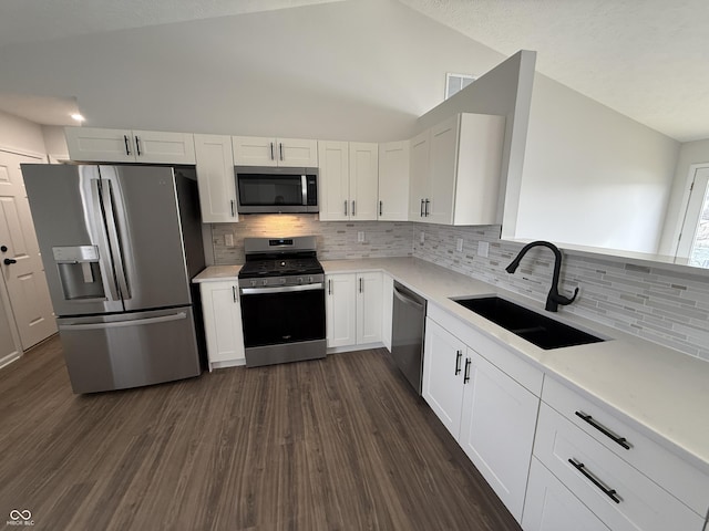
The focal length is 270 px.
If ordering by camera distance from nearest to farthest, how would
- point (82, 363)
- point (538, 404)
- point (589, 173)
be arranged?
1. point (538, 404)
2. point (82, 363)
3. point (589, 173)

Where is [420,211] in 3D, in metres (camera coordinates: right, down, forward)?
(0.62, -0.51, 2.54)

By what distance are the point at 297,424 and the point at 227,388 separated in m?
0.81

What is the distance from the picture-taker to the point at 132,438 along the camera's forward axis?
1.85m

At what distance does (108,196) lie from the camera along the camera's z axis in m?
2.00

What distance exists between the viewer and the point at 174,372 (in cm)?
238

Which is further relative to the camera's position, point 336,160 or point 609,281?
point 336,160

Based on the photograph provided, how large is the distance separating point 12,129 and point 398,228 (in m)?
4.25

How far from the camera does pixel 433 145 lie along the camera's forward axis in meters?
2.21

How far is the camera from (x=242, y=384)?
7.93 feet

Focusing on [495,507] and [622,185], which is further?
[622,185]

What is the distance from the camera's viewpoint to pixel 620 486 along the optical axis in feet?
2.69

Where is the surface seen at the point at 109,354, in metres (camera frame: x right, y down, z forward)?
(-2.03, 0.74, 2.22)

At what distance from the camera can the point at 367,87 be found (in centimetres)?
289

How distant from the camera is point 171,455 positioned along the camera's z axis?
173 centimetres

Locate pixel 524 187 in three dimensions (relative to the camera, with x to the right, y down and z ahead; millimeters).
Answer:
(2028, -931, 3201)

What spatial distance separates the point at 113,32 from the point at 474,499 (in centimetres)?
439

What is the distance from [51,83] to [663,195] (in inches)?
296

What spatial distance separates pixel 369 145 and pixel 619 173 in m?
3.47

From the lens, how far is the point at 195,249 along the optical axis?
2.55 metres

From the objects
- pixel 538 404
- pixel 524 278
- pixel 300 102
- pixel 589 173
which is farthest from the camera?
pixel 589 173

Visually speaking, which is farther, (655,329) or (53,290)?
(53,290)

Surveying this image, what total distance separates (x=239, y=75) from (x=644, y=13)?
11.6 feet
